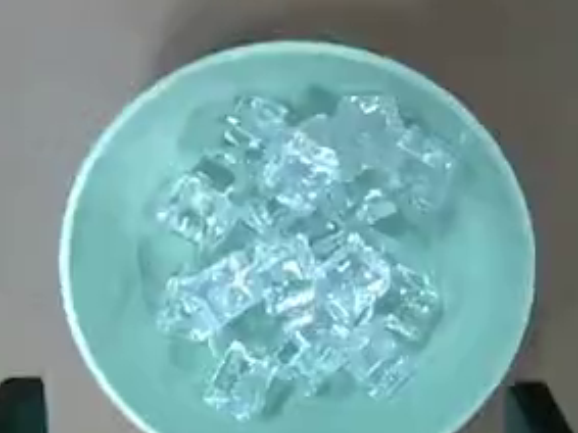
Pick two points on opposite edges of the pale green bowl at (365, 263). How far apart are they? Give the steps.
True size ≈ 13.3 cm
Opposite edges: (60, 263), (534, 263)
Apparent size = 534 − 60 = 474 px
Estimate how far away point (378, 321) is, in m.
0.258
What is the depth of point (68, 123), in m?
0.269
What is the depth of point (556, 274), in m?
0.281
